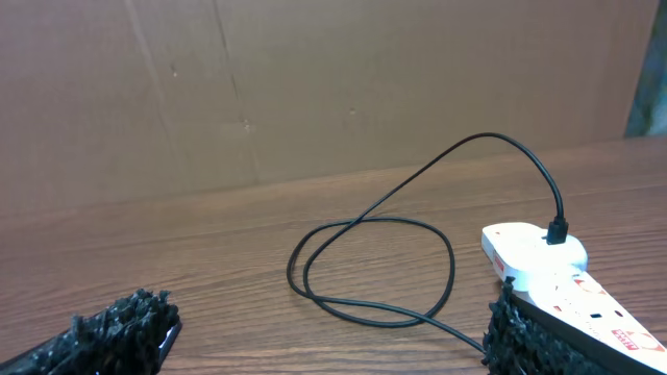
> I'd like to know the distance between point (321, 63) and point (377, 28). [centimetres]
Close to 10.4 cm.
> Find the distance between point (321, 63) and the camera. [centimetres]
About 56.0 cm.
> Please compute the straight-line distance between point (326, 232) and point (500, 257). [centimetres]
Close to 22.7 cm.
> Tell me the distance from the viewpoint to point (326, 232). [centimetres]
Looks like 46.3 cm.
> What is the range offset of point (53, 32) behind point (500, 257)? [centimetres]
25.4 cm, approximately.
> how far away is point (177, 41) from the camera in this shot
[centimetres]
Depth: 55.3 cm.
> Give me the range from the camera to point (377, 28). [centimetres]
53.5 cm from the camera.
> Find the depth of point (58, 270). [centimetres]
Close to 48.2 cm.
